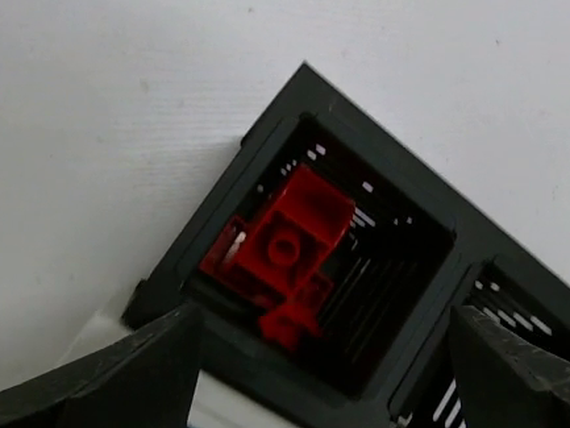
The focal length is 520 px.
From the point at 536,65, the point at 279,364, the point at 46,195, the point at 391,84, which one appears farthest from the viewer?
the point at 536,65

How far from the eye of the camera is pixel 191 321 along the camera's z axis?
0.143 m

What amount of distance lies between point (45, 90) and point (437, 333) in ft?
0.769

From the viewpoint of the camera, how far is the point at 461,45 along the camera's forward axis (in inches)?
13.84

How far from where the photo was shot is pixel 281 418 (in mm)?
177

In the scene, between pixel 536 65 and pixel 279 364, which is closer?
pixel 279 364

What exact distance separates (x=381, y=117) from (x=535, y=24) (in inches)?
5.76

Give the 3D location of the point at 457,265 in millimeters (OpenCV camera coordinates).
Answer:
(67, 20, 195)

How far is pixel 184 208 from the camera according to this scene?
0.301m

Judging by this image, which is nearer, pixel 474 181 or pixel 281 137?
pixel 281 137

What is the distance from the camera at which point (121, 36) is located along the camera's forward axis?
0.984ft

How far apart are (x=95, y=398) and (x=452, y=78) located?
322 millimetres

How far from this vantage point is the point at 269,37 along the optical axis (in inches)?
12.58

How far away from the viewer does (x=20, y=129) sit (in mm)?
285

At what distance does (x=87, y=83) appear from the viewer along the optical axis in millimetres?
294

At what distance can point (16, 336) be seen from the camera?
0.909ft

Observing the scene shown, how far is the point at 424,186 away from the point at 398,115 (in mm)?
154

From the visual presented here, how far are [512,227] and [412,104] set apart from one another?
0.113 metres

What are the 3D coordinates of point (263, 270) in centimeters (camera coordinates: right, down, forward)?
(-0.9, 2.5, 22.6)

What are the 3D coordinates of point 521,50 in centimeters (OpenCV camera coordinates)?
(17.0, -11.8, 36.4)

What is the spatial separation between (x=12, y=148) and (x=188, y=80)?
0.098m

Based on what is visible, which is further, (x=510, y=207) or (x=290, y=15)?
(x=510, y=207)

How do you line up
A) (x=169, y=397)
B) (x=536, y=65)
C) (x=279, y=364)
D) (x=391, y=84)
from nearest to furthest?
(x=169, y=397)
(x=279, y=364)
(x=391, y=84)
(x=536, y=65)
